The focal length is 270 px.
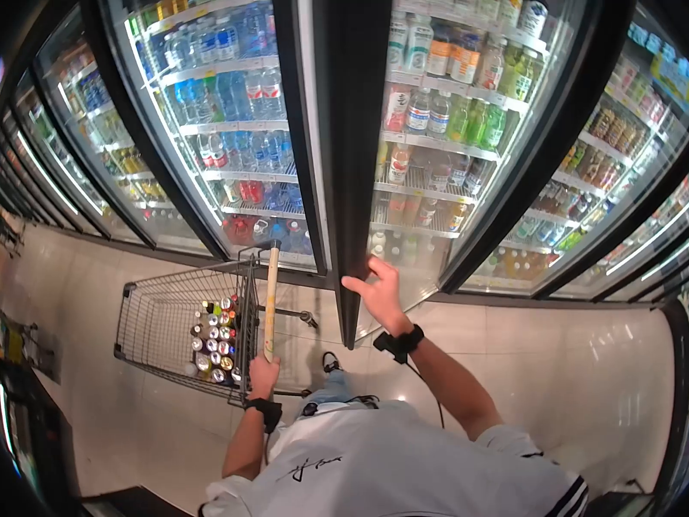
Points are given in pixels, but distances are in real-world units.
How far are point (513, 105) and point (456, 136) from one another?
23.0 cm

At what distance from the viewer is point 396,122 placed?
0.761m

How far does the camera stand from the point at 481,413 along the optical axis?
0.349m

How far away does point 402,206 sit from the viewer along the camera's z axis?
3.715ft

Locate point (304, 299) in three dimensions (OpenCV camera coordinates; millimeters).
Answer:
(-253, 261, 1640)

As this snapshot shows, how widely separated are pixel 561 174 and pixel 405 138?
0.626 m

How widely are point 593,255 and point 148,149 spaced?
2009mm

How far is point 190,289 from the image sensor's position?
3.265ft

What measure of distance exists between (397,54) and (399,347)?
71.9 centimetres

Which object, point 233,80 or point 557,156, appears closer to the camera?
point 557,156

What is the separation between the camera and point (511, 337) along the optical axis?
4.743ft

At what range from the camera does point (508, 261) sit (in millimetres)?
1284

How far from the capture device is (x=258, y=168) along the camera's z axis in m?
1.050

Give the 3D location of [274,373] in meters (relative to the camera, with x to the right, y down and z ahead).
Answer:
(-0.173, 0.283, 0.592)

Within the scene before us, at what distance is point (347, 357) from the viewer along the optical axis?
149.9 centimetres

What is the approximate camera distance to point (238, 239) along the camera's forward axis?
1357mm

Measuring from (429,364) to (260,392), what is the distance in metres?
0.388

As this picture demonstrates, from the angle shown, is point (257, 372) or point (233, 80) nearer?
point (257, 372)

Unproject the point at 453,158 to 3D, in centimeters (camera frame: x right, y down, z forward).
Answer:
(42.1, -38.5, 91.2)

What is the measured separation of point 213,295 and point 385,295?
36.36 inches
